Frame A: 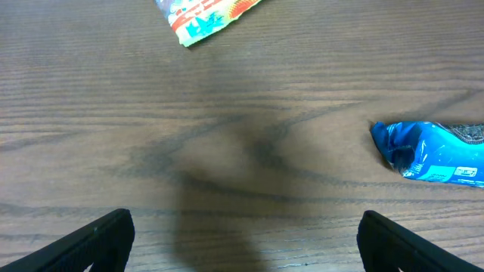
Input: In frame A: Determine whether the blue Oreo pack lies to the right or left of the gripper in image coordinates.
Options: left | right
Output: right
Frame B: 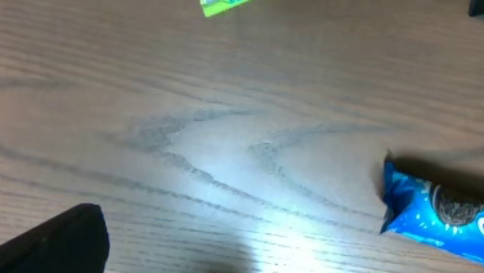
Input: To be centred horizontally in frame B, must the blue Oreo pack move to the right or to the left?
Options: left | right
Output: left
